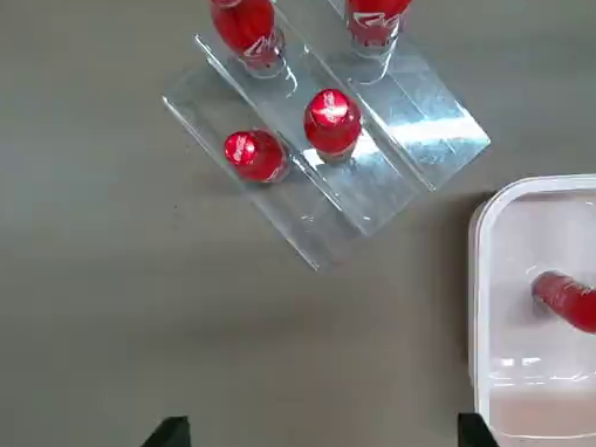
1. Which way should the end effector shift to line up with the Coca-Cola bottle at (589, 309), left or right?
Should be right.
2. The Coca-Cola bottle at (589, 309): still ahead of the fingertips after they advance 160mm in the direction they face?
Yes
